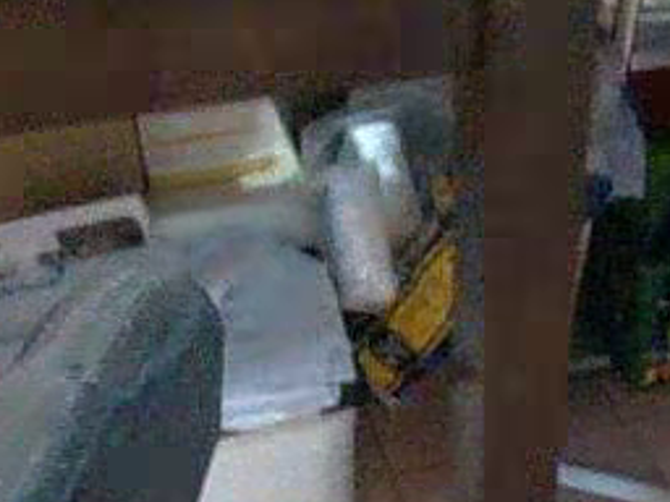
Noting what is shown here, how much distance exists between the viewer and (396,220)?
3.606 ft

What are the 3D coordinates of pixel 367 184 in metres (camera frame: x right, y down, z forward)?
(0.036, -0.067, 1.092)

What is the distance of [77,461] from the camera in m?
0.071

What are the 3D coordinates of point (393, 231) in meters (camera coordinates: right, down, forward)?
(0.062, -0.019, 1.096)

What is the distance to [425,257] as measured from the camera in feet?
3.483

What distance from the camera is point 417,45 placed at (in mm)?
535

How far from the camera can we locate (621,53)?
898 mm

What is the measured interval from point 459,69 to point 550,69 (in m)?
0.049

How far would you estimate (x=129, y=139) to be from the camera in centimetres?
105.6

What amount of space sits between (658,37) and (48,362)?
90.1cm

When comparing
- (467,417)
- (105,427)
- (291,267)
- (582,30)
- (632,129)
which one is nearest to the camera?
(105,427)

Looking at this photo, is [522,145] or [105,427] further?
[522,145]

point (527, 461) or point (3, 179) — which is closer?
point (527, 461)

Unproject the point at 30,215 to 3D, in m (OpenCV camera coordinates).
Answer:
(-0.283, -0.032, 1.056)

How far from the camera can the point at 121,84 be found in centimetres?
50.8

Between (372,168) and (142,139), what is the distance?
22.9cm

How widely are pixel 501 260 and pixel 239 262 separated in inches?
17.82

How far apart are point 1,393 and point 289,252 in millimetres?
978

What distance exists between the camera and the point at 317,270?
1039mm

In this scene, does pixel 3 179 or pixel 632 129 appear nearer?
pixel 632 129

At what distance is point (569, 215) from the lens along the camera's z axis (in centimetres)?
61.8

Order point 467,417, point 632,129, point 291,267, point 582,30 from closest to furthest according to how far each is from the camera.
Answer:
point 582,30
point 467,417
point 632,129
point 291,267
